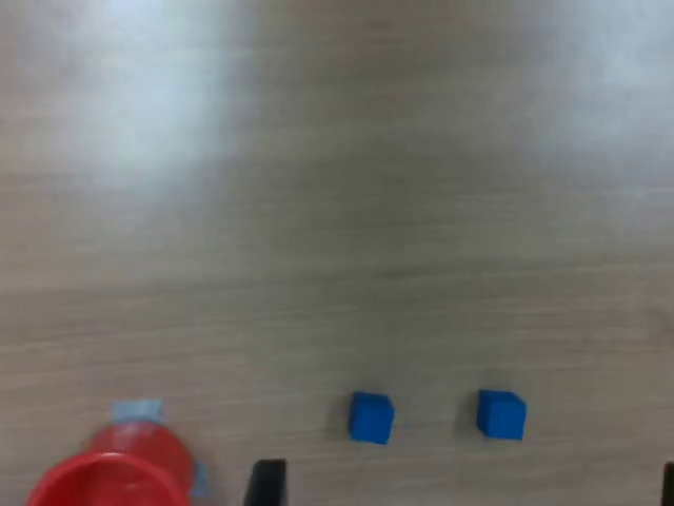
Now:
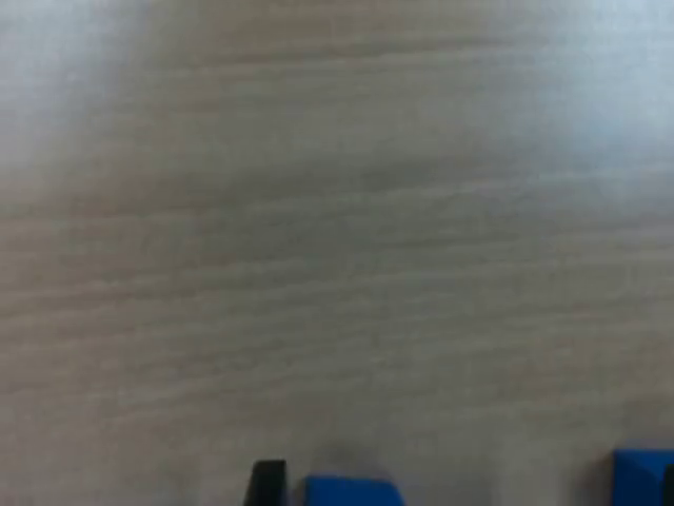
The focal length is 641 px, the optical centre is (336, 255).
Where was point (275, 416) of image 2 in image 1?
[345, 368]
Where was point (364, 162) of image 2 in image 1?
[386, 270]
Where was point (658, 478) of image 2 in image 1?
[491, 400]
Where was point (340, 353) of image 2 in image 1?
[372, 345]
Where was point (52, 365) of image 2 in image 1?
[263, 342]
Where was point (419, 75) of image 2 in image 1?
[410, 237]
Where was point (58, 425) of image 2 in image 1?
[264, 365]
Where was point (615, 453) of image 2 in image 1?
[480, 391]
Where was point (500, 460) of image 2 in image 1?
[434, 391]
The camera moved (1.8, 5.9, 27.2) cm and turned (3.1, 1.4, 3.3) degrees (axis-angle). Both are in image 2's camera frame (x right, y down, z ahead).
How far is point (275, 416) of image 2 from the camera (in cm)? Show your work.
Same point in image 1: (345, 368)
Lens distortion: small
Without the rotation = (345, 368) rotated by (-3.1, -1.4, -3.3) degrees = (337, 404)
Parallax in x = 337 - 275 = 62 px
Pixels from centre = 337 - 336 = 1 px
Depth = (focal length * move right - pixels from centre * move ahead) / parallax = (641 * 1.8 - 1 * 27.2) / 62 = (1153.8 - 27.2) / 62 = 1126.6 / 62 = 18.2 cm
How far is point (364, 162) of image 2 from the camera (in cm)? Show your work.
Same point in image 1: (386, 270)
Lens distortion: small
Without the rotation = (386, 270) rotated by (-3.1, -1.4, -3.3) degrees = (372, 302)
Parallax in y = 302 - 162 = 140 px
Pixels from centre = 302 - 255 = 47 px
Depth = (focal length * move down - pixels from centre * move ahead) / parallax = (641 * 5.9 - 47 * 27.2) / 140 = (3781.9 - 1278.4) / 140 = 2503.5 / 140 = 17.9 cm
